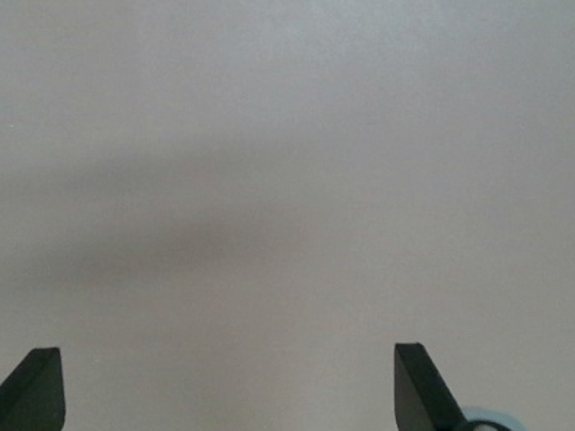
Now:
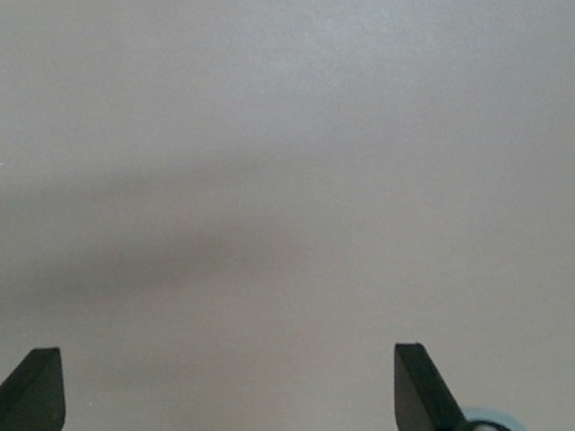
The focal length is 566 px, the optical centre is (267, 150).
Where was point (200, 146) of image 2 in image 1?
[206, 109]
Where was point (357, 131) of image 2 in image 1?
[361, 97]
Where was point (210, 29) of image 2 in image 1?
out of view
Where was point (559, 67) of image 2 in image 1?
[562, 37]
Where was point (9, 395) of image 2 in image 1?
on the gripper
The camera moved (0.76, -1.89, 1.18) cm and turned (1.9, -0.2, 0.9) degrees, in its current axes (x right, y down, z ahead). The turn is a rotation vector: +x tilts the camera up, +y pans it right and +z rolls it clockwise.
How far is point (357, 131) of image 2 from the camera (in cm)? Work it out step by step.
Match in image 1: (361, 97)
Lens distortion: small
Without the rotation = (361, 97) rotated by (-1.9, 0.2, -0.9) degrees = (362, 114)
Parallax in y = 114 - 131 = -17 px
Pixels from centre = 114 - 150 = -36 px
Depth = (focal length * move down - pixels from centre * move ahead) / parallax = (566 * (-1.89) - (-36) * 1.18) / (-17) = (-1069.74 - (-42.48)) / (-17) = -1027.26 / (-17) = 60.4 cm
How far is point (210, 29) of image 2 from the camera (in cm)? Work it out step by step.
Match in image 1: out of view, so can't triangulate
Depth by eye ≈ 58.8 cm
